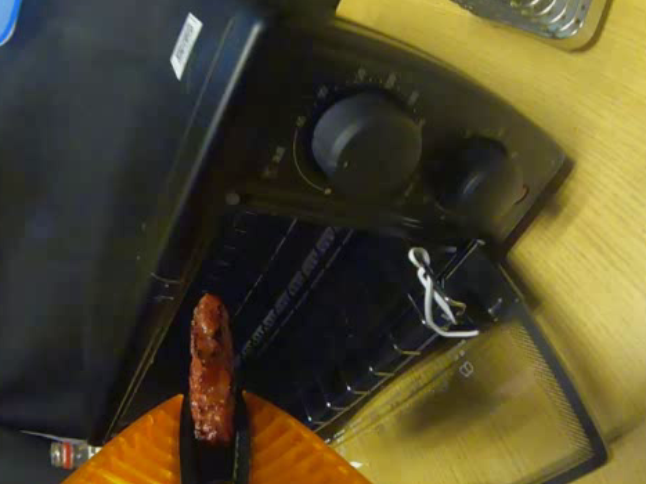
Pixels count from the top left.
Question: Check whether the distance from the camera to the electric oven located at (370, 165) is below 0.3 m.
a: No
b: Yes
Answer: b

Question: Range to the spot at pixel (505, 244)?
a: 0.48 m
b: 0.25 m
Answer: b

Question: How far does the spot at pixel (83, 123) lie from the point of view of this shot?
a: 0.58 m
b: 0.28 m
c: 0.40 m
d: 0.19 m
Answer: c

Question: Need to know if the spot at pixel (486, 483) is further from the camera than the spot at pixel (367, 437).
a: Yes
b: No
Answer: b

